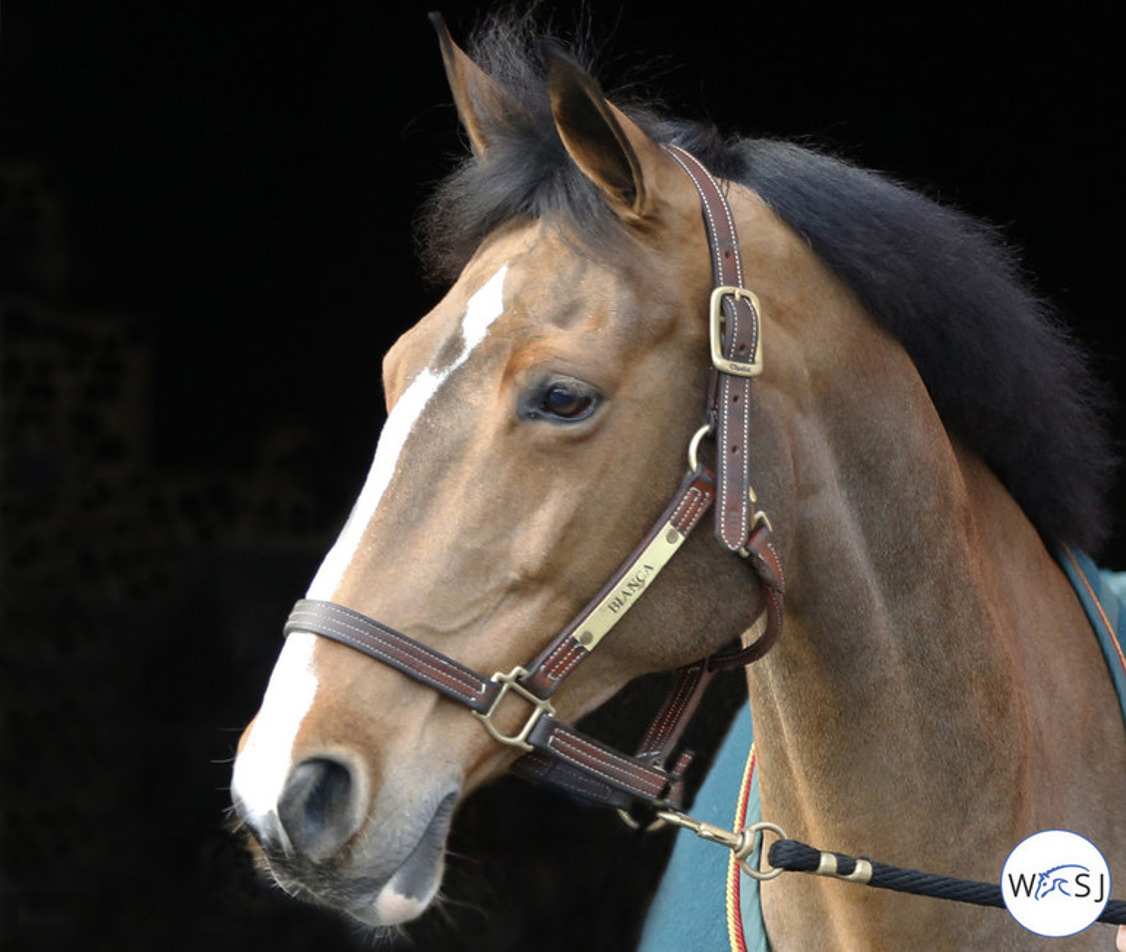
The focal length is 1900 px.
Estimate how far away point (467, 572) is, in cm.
126.5
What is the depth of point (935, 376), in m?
1.468
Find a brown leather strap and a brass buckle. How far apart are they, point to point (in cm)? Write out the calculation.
Brown leather strap: pixel (734, 351), depth: about 132.1 cm
Brass buckle: pixel (717, 334), depth: about 132.0 cm
Offset in the image plane: about 1.7 cm
Depth offset = 132.1 - 132.0 = 0.1 cm
Distance = sqrt(offset in the image plane^2 + depth offset^2) = sqrt(1.7^2 + 0.1^2) = 1.7 cm
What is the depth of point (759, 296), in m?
1.371
